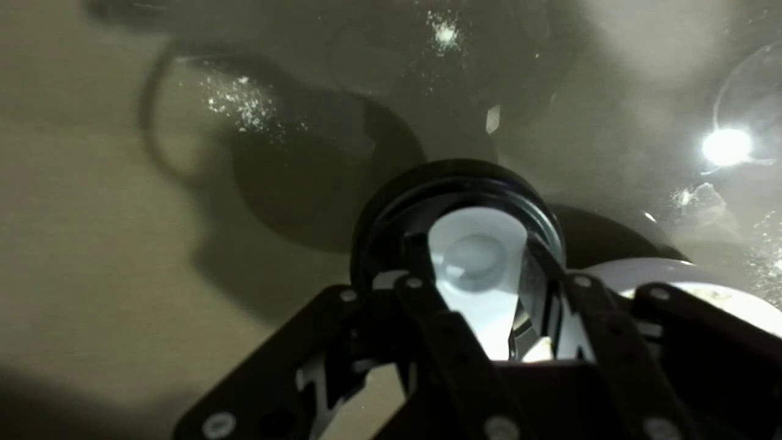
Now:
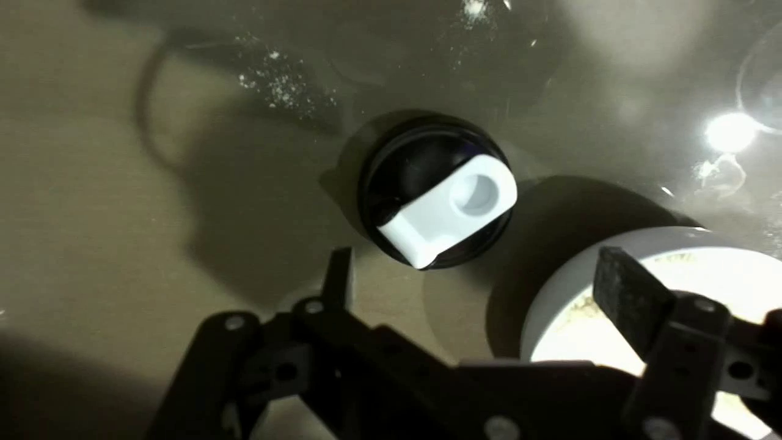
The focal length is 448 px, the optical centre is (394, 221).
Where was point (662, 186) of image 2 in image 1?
[643, 213]
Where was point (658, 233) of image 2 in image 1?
[635, 264]
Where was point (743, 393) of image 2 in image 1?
on the gripper
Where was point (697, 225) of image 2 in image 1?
[679, 256]
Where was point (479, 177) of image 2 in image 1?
moved
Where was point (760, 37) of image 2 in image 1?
[738, 67]
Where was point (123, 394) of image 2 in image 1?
[92, 418]
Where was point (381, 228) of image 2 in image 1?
moved
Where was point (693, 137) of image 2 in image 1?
[672, 166]
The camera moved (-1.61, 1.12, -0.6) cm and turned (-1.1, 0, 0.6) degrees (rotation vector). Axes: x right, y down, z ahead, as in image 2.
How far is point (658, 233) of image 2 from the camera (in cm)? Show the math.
Match in image 1: (635, 264)
Lens distortion: small
Without the rotation = (635, 264) rotated by (1.1, 0, -0.6) degrees = (635, 253)
Shift in x = 635 − 658 = -23 px
Pixels from centre = 635 − 394 = 241 px
Depth = (focal length × move right − pixels from centre × move ahead) / shift = (448 × (-1.61) − 241 × (-0.6)) / (-23) = (-721.28 − (-144.6)) / (-23) = -576.68 / (-23) = 25.1 cm
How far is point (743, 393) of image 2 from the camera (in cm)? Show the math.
Match in image 1: it moves with the camera, so can't triangulate
Estimated depth ≈ 11.5 cm
